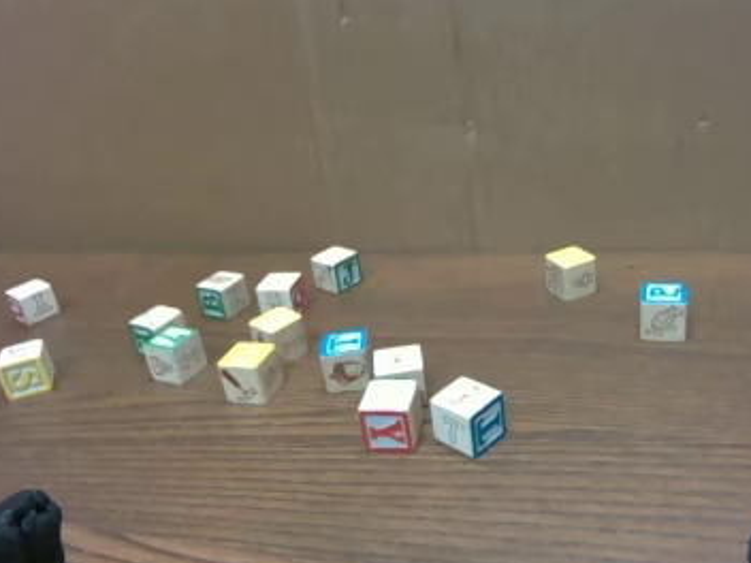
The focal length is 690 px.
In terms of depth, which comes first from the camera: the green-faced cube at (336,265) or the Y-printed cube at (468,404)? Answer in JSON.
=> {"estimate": "Y-printed cube"}
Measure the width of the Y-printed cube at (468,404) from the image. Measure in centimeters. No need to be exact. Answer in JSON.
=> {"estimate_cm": 5}
